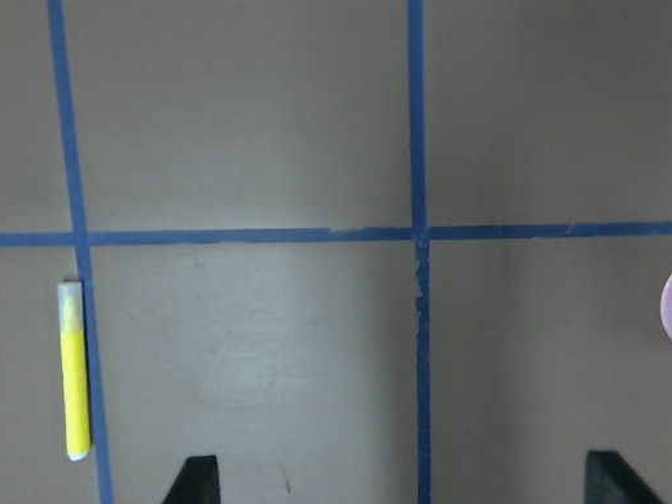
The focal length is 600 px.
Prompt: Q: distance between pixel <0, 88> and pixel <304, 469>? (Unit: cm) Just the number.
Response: 34.6

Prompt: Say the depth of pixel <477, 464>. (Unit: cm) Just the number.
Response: 44.9

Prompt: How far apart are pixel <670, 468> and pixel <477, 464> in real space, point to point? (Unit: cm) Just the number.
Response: 14.6

